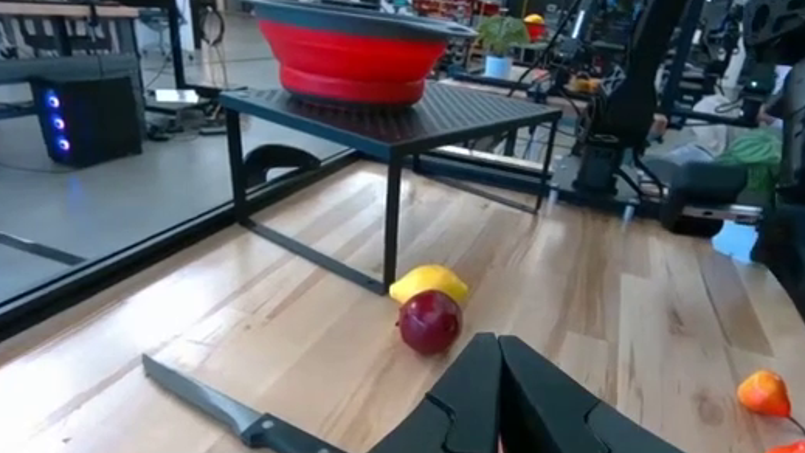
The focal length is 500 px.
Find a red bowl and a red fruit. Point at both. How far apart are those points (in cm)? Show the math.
Red bowl: at (357, 55), depth ~ 42.3 cm
Red fruit: at (430, 321), depth ~ 36.6 cm
Difference across the image ~ 22.9 cm
Depth difference = 42.3 - 36.6 = 5.7 cm
Straight-line distance = sqrt(difference across the image**2 + depth difference**2) = sqrt(22.9**2 + 5.7**2) = 23.6 cm
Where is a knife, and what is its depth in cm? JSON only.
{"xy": [261, 428], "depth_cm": 28.7}
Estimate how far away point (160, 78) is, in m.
3.913
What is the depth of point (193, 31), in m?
3.985
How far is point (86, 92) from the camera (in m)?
2.900
